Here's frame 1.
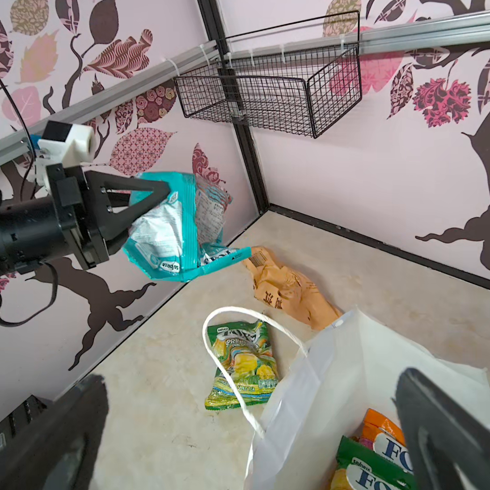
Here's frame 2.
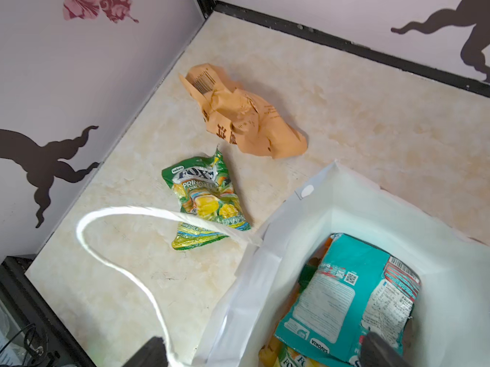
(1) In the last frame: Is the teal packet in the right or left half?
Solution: Right
